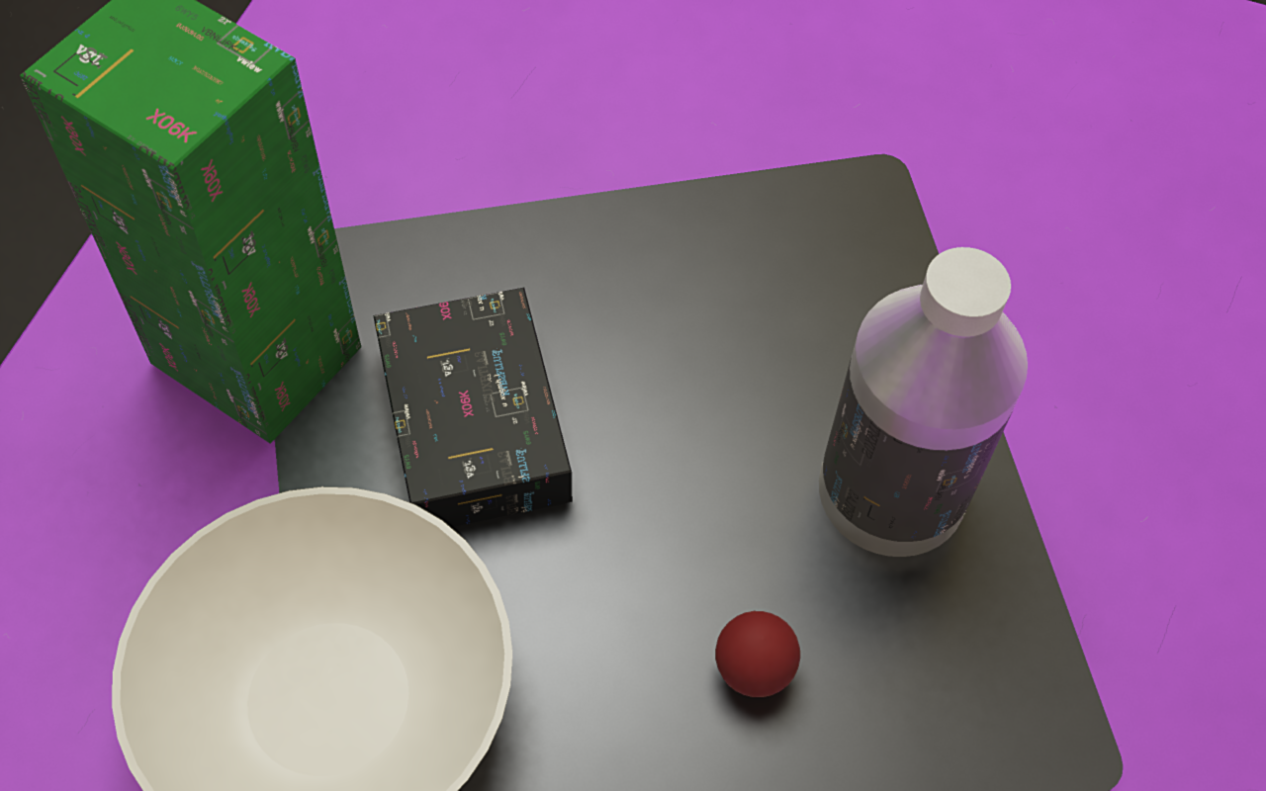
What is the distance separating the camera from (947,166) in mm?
787

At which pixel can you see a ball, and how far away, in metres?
(758, 654), 0.613 metres

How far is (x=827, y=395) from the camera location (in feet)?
2.343

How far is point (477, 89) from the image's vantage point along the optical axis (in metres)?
0.806

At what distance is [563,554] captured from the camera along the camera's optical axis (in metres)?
0.670

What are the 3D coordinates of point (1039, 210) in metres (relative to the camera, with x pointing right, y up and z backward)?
(0.203, 0.093, -0.774)

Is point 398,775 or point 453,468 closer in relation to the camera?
point 398,775

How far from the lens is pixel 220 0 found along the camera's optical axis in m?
2.088

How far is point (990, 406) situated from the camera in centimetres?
57.7

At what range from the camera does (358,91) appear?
80.3cm

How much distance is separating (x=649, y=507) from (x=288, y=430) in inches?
6.54

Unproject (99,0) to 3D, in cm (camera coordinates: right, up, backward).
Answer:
(-71.6, 53.0, -208.2)

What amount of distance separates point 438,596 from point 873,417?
19.2cm

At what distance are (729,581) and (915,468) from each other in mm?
105

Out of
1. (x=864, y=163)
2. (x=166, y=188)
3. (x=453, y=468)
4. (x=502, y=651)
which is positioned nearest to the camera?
(x=166, y=188)

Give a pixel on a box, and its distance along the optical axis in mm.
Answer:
(203, 202), 554 mm

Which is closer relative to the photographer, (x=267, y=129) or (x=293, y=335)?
(x=267, y=129)

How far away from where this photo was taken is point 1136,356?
28.78 inches

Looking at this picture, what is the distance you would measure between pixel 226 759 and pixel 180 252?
200 mm
